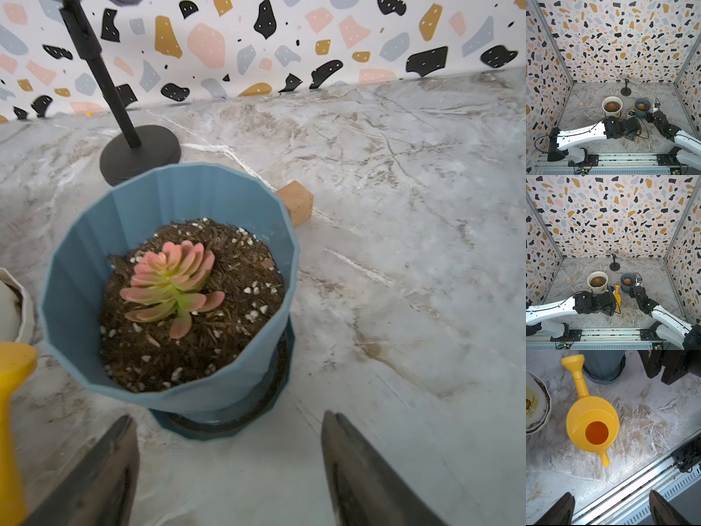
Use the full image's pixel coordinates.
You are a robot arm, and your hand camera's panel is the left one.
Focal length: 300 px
(1) Does aligning the hand with the blue pot seen at <78, 291> involve moving right? Write 1 for yes and 0 for no.
Solution: 0
(2) After going 0.06 meters forward, am I still short of the blue pot seen at <78, 291>? Write 1 for yes and 0 for no.
Solution: 1
